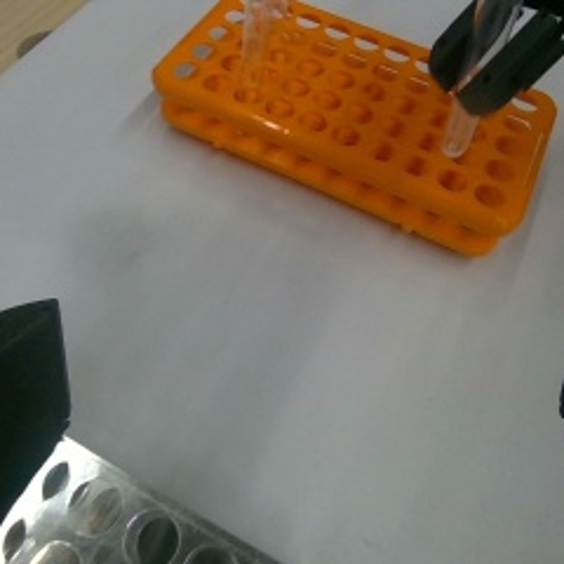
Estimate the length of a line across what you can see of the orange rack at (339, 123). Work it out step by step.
True size ~ 24.1 cm
Edge pixels: (175, 48), (535, 185)
Size in pixels = sqrt((535 - 175)**2 + (185 - 48)**2) = 385 px
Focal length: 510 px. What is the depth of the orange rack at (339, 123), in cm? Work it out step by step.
Depth = focal length * true size / size in pixels = 510 * 24.1 / 385 = 31.9 cm
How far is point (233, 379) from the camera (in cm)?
27.8
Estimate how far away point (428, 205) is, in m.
0.294
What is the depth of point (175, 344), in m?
0.286
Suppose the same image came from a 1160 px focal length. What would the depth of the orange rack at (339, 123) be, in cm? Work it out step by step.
Depth = focal length * true size / size in pixels = 1160 * 24.1 / 385 = 72.6 cm
